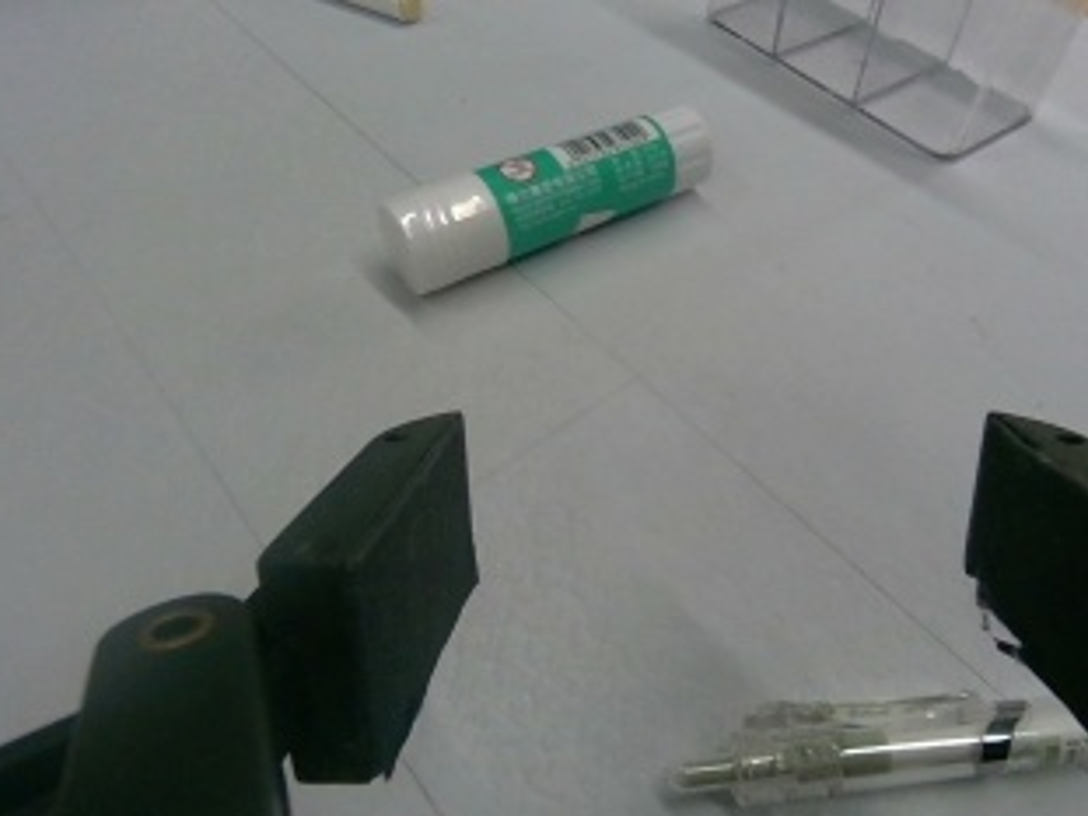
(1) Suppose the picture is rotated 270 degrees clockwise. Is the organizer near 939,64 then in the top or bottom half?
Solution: top
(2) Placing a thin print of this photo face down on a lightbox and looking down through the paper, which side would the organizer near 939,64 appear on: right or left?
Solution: left
